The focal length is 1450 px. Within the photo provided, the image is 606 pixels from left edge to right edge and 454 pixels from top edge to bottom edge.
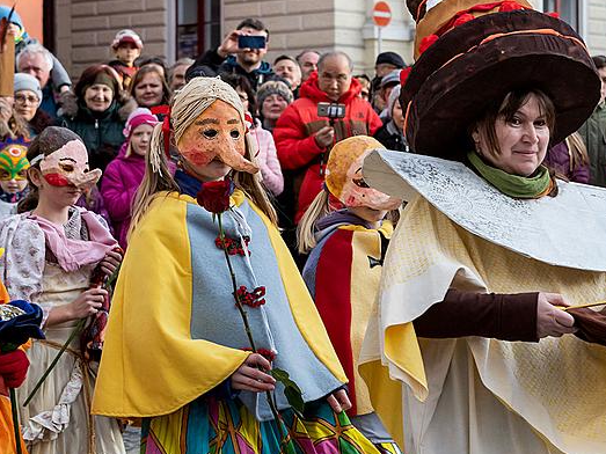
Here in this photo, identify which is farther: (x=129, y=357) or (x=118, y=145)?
(x=118, y=145)

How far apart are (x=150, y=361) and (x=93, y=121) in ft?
17.4

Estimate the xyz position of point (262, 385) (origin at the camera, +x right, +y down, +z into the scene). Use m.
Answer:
(-0.12, 0.45, 4.12)

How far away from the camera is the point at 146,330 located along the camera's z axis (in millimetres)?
4244

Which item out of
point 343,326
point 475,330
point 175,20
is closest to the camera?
point 475,330

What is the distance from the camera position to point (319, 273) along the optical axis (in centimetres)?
555

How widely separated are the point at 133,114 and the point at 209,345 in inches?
165

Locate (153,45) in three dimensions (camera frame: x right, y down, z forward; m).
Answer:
(-2.86, -3.47, 27.70)

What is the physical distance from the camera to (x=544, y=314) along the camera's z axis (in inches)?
147

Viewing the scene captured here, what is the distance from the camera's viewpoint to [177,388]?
4.17m

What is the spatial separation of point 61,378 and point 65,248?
509 mm

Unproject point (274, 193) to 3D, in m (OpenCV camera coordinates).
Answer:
(-0.17, -0.20, 8.72)

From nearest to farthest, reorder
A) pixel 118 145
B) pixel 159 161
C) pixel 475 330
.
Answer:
pixel 475 330
pixel 159 161
pixel 118 145

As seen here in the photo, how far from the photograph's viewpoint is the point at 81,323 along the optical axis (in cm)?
546

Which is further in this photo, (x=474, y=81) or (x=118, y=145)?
(x=118, y=145)

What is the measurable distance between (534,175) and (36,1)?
58.5ft

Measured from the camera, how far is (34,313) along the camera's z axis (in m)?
4.29

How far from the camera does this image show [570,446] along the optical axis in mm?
3923

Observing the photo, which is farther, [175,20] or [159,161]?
[175,20]

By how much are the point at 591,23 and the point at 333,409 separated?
26158 millimetres

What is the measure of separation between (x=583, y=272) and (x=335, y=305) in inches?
62.2

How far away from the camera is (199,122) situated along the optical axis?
14.6ft

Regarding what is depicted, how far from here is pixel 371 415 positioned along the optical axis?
15.2 feet
